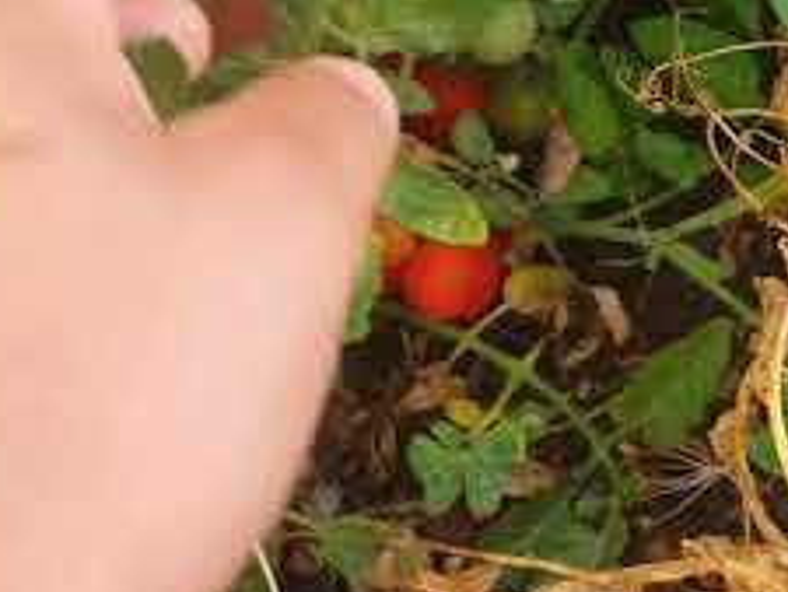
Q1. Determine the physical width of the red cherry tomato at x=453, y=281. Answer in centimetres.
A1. 2.6cm

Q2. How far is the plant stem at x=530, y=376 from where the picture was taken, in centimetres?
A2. 69.8cm

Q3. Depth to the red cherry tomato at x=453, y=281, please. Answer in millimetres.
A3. 709mm

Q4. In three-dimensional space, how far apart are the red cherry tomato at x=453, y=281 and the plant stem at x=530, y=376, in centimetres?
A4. 3.2cm

